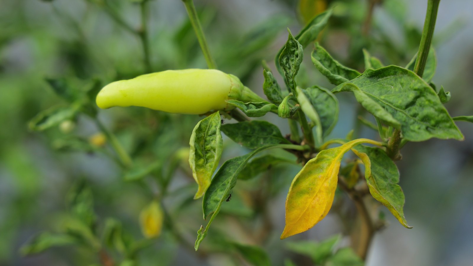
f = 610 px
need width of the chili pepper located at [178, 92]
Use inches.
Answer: about 0.5 inches
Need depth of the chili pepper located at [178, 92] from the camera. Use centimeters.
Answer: about 18.5 centimeters
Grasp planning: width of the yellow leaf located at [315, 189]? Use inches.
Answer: about 0.5 inches
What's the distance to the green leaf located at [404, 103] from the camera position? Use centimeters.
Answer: about 17.0 centimeters
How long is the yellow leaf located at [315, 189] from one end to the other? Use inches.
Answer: about 1.5 inches
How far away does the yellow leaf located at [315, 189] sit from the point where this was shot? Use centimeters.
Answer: about 18.1 centimeters
